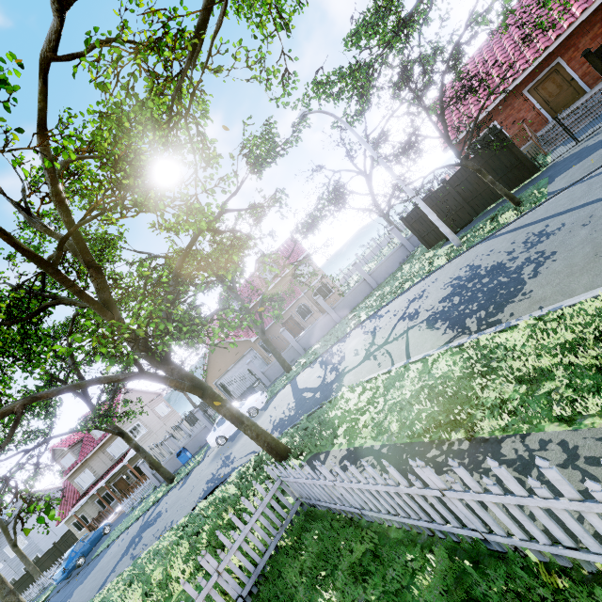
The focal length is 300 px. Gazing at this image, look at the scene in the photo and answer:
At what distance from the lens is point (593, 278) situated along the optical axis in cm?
538

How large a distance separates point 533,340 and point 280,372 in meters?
19.7

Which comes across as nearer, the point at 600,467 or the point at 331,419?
the point at 600,467

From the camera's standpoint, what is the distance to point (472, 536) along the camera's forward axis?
10.8ft

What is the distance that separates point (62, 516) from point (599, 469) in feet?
149

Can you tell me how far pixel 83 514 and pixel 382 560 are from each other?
41.4m

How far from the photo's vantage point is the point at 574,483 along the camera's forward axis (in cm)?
297

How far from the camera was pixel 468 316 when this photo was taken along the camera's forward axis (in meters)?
7.77

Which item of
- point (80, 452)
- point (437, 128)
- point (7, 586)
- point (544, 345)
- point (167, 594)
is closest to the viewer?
point (544, 345)

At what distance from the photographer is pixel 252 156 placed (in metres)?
10.8

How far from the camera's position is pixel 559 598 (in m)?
2.38

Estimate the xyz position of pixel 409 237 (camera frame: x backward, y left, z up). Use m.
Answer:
(-21.78, -7.86, 4.59)

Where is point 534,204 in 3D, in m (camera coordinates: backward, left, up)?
(-10.83, -8.41, 3.47)

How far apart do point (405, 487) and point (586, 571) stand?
4.83ft

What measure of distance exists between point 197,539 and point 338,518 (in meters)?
5.77

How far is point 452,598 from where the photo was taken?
2.89 metres

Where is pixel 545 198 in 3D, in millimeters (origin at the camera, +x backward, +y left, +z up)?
(-10484, -8502, 3588)

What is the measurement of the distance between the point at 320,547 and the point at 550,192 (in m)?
12.8

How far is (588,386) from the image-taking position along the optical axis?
3.71 meters

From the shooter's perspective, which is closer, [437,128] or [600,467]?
[600,467]

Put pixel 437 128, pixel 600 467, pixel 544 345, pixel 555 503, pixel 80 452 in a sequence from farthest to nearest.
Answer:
pixel 80 452 → pixel 437 128 → pixel 544 345 → pixel 600 467 → pixel 555 503

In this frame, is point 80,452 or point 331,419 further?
point 80,452

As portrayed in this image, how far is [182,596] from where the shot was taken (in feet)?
22.5
